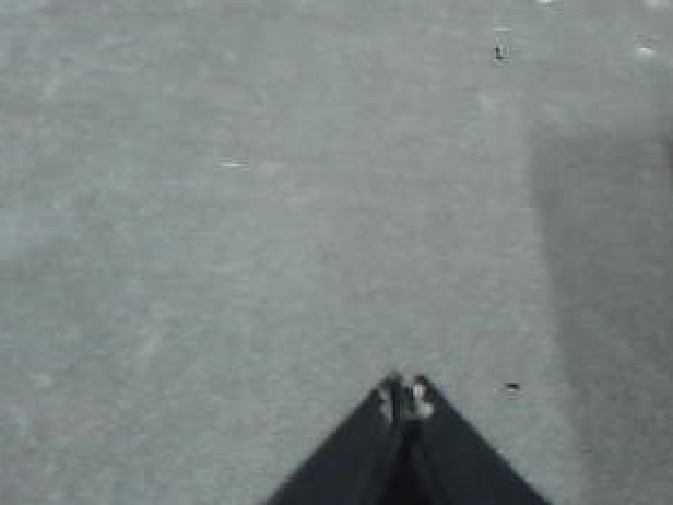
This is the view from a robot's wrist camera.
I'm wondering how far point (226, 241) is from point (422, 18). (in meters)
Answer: ~0.22 metres
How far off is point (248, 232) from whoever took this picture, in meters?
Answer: Somewhere near 0.37 metres.
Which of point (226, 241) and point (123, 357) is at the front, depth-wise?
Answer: Point (123, 357), I think.
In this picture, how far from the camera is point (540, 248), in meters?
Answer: 0.36 metres from the camera.
